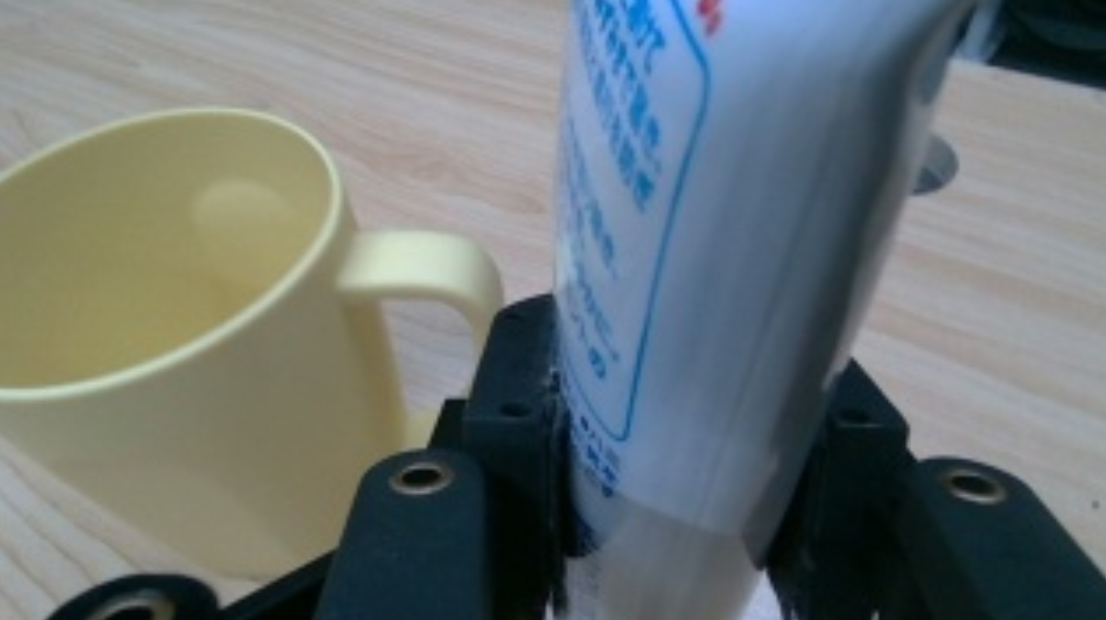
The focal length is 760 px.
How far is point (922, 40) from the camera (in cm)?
4.5
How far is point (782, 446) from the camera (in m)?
0.07
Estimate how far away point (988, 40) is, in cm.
146.0
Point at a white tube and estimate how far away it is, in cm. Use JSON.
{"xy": [708, 215], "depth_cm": 5.3}
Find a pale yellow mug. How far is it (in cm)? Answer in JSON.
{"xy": [148, 338], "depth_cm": 20.5}
